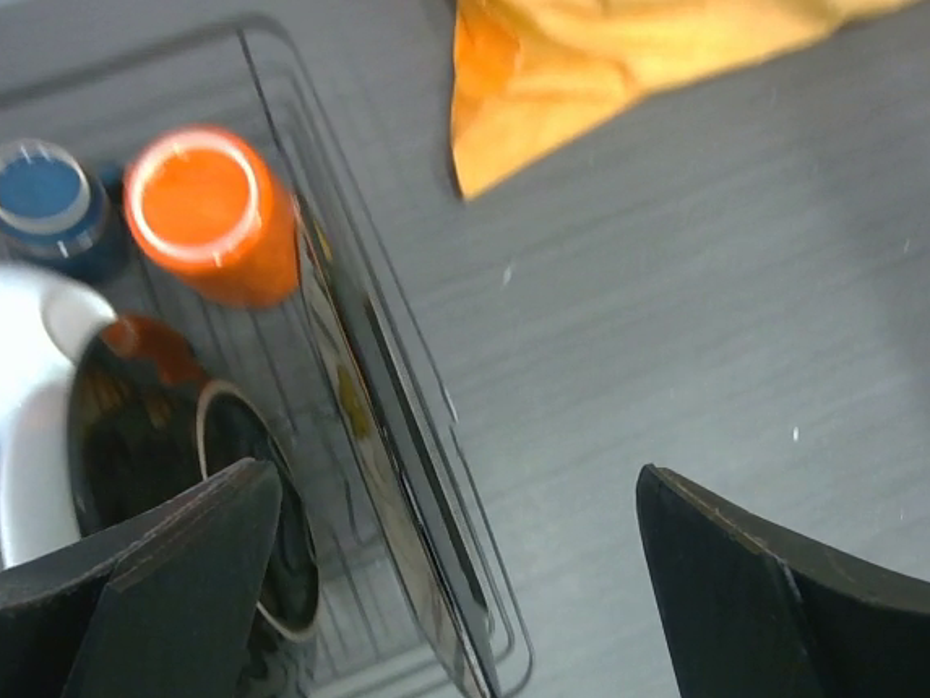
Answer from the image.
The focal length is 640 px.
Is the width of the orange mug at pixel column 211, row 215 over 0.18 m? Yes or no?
no
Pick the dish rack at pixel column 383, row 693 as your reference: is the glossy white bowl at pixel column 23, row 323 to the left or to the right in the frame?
left
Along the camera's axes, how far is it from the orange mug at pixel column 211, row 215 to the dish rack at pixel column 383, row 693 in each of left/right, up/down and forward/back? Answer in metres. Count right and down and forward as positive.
0.084, 0.301, 0.079
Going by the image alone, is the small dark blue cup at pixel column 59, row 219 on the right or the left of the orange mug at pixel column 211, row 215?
left
